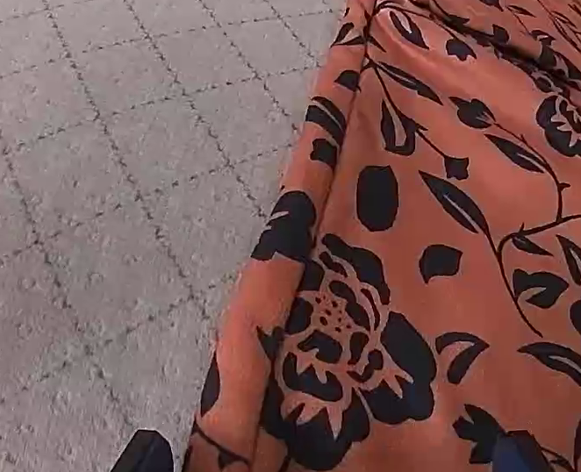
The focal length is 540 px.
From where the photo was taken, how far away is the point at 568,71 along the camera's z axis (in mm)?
265

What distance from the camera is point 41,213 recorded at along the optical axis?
14.1cm

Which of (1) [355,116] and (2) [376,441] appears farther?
(1) [355,116]

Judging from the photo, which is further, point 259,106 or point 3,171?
point 259,106

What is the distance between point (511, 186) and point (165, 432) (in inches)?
6.37

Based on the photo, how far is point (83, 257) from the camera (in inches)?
5.46

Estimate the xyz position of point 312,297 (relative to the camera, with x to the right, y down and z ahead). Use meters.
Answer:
(0.006, 0.017, 0.151)

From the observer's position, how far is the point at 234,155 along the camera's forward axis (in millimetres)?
176

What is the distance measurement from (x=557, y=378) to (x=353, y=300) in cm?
8.1

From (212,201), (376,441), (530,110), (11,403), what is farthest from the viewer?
(530,110)

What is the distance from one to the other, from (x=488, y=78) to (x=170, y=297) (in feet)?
0.575

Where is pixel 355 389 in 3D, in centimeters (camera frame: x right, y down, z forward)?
(1.8, 4.2, 14.3)

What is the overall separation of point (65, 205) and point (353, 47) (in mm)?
138

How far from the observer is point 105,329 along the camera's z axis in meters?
0.131

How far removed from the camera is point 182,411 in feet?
0.416

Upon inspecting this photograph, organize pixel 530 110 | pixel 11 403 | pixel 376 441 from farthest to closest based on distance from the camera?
pixel 530 110
pixel 376 441
pixel 11 403

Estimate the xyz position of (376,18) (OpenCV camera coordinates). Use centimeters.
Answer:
(3.9, -10.4, 24.1)

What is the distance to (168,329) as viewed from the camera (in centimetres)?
13.7

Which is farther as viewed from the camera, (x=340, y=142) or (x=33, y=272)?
(x=340, y=142)

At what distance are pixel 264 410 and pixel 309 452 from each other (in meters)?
0.016

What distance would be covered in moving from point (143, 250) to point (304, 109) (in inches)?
3.47

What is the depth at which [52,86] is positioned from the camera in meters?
0.168

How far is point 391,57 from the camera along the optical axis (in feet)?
0.751
